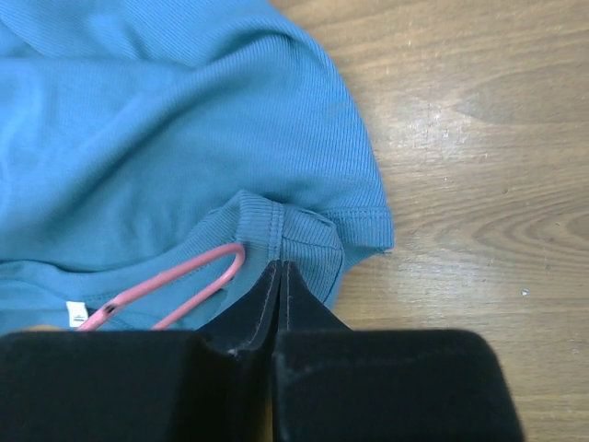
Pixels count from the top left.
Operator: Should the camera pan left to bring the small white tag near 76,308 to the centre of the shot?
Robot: yes
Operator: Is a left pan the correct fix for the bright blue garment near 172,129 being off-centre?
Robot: yes
